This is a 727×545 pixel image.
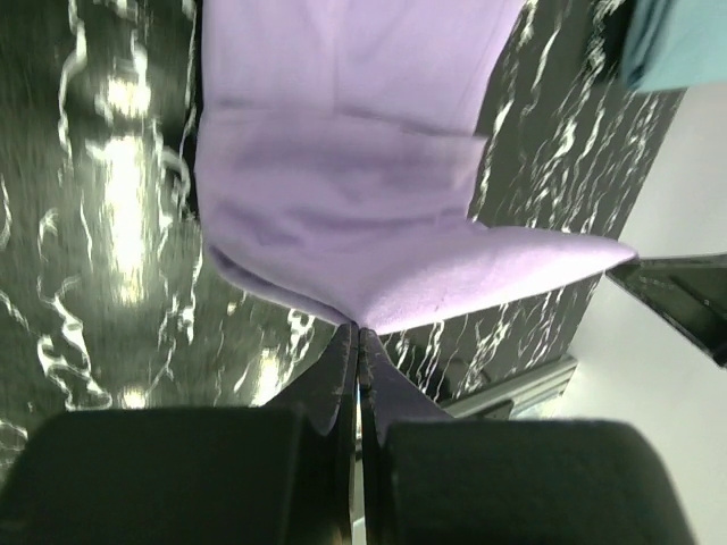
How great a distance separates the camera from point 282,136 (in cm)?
27.1

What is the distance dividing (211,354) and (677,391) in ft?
2.458

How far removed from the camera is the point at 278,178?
0.920ft

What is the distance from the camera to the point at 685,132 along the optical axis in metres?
0.648

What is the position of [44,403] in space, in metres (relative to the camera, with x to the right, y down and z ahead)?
(-0.197, 0.078, 0.269)

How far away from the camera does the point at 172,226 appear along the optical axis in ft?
0.877

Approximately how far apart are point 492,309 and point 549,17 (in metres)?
0.315

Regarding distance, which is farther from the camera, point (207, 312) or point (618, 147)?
point (618, 147)

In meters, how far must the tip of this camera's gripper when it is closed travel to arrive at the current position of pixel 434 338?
0.366

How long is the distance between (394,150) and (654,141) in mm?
492

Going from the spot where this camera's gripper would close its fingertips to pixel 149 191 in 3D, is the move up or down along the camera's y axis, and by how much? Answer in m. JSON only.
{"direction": "up", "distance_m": 0.068}

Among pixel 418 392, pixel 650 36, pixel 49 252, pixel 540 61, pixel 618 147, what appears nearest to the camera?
pixel 418 392

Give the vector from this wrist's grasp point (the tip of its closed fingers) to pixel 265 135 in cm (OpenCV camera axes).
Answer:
(-5.8, -10.4, 11.5)

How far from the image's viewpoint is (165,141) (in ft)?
0.800

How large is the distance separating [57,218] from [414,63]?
9.56 inches

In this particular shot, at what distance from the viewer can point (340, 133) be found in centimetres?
29.4

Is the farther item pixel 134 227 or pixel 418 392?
pixel 134 227

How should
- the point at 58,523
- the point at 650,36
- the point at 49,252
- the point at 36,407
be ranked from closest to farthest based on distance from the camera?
the point at 58,523, the point at 49,252, the point at 36,407, the point at 650,36

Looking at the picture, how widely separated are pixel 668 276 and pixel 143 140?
1.085ft

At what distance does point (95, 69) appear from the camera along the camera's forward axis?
21.1cm

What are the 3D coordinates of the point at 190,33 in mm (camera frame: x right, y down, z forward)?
(-91, -126, 228)

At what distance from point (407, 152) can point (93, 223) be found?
0.214m

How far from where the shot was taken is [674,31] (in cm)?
42.8

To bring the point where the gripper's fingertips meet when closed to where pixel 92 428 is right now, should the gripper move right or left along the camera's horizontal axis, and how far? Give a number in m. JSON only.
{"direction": "left", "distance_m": 0.019}

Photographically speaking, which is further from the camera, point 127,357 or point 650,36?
point 650,36

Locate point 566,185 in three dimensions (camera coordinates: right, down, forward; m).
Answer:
(0.239, -0.108, 0.524)

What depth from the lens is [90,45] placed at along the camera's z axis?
0.675 feet
